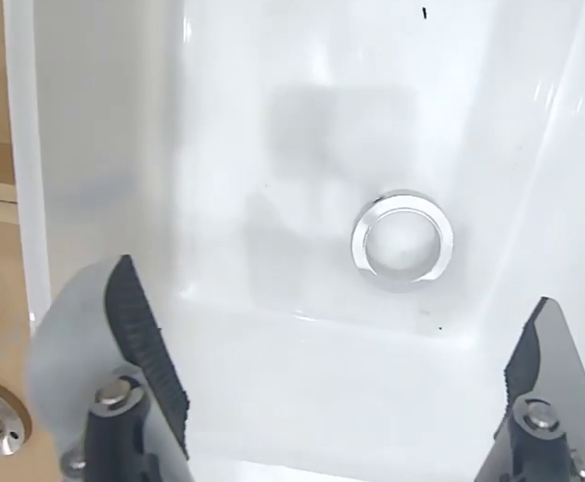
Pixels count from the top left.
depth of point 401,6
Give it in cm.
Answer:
approx. 19.7 centimetres
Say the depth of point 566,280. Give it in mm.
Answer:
approx. 214 millimetres
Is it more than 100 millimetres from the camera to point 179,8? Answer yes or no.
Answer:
yes
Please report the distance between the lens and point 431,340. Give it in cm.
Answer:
approx. 23.8 centimetres
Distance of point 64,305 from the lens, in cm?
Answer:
approx. 10.5 centimetres
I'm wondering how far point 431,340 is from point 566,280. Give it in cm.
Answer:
approx. 7.7 centimetres
